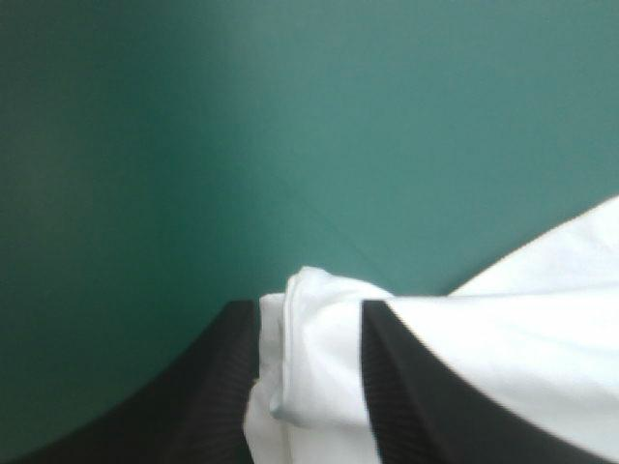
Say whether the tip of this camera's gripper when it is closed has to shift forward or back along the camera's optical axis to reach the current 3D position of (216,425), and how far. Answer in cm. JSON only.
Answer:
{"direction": "back", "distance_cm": 4.1}

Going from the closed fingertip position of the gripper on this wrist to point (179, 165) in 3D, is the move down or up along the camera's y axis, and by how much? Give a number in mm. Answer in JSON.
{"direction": "up", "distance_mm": 52}

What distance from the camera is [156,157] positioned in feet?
0.746

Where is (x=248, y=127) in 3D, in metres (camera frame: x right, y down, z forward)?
(-0.028, -0.040, 0.233)

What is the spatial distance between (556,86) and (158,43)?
203 millimetres

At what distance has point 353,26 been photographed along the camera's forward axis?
25.1 cm

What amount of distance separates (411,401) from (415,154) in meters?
0.170

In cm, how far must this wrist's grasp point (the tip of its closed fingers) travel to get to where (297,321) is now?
8.4

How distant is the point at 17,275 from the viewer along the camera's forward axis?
209mm

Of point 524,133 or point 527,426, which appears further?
point 524,133

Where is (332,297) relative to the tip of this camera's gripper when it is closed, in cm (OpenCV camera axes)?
(1.0, 0.7, 8.5)

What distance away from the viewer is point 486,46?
0.249 meters

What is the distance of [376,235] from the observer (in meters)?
0.217

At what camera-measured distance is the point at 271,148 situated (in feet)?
0.754

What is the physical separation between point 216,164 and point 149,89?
53 millimetres

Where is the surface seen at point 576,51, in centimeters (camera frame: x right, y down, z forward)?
(14.0, -8.1, 24.9)

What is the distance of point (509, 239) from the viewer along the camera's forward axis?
21.8cm

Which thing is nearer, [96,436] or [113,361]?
[96,436]

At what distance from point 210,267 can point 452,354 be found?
110 millimetres

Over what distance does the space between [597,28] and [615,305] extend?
0.484 feet

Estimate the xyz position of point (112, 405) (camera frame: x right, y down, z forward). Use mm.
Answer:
(-78, 80, 194)

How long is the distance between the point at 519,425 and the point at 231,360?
0.165 feet

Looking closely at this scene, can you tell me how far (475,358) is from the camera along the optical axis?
0.201m

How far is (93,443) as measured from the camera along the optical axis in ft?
0.204

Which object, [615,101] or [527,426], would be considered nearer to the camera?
[527,426]
